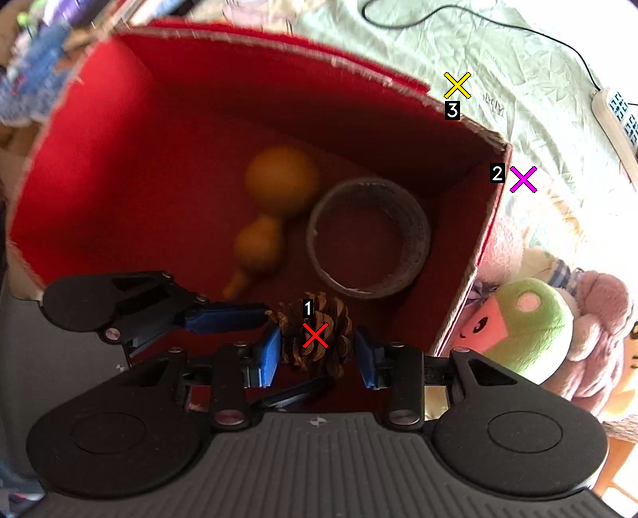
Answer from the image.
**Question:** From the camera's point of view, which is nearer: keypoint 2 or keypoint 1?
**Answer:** keypoint 1

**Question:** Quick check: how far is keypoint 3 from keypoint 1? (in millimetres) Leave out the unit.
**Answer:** 288

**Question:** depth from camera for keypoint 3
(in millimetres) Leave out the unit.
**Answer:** 251

